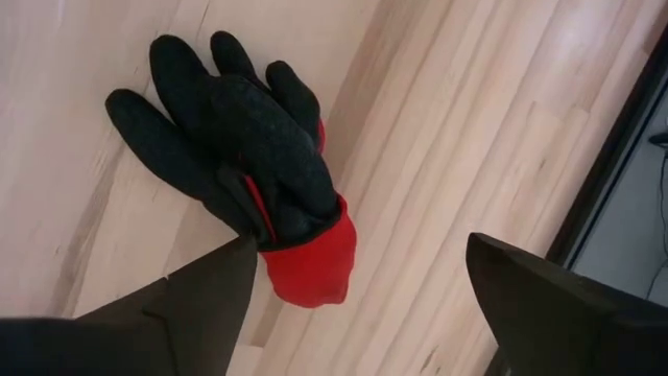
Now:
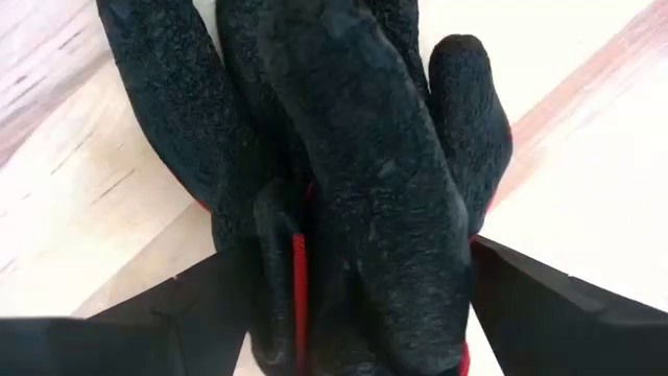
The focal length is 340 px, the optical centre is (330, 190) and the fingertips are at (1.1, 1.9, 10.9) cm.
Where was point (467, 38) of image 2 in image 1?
[278, 63]
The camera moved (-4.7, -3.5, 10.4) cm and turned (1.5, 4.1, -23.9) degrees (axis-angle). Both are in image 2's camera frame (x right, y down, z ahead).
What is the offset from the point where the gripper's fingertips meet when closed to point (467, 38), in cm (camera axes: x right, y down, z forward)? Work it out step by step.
Match in image 1: (278, 63)
Lens distortion: small
With the camera's turn undone = (278, 63) rotated by (-1.5, -4.1, 23.9) degrees = (308, 57)
Parallax in x = 308 - 467 = -159 px
Pixels from centre = 308 - 330 = -22 px
Depth = (focal length * move right - pixels from centre * move ahead) / parallax = (340 * (-4.7) - (-22) * 10.4) / (-159) = (-1598 - (-228.8)) / (-159) = -1369.2 / (-159) = 8.6 cm
Right of the camera = (x - centre x) * depth / focal length = (467 - 330) * 8.6 / 340 = 3.5 cm
Down from the camera = (y - centre y) * depth / focal length = (38 - 190) * 8.6 / 340 = -3.8 cm
From the fingertips = (right, down, depth) - fingertips = (3.5, -3.8, 8.6) - (1.1, 1.9, 10.9) = (2.4, -5.7, -2.3) cm
Between the fingers? no
